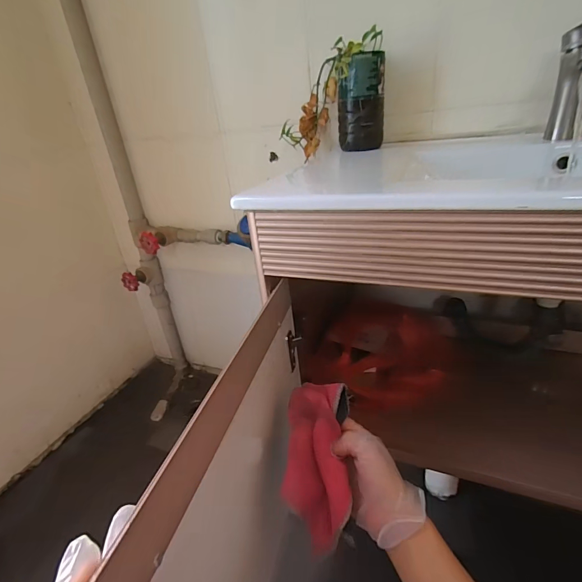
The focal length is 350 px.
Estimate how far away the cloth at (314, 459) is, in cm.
36.3
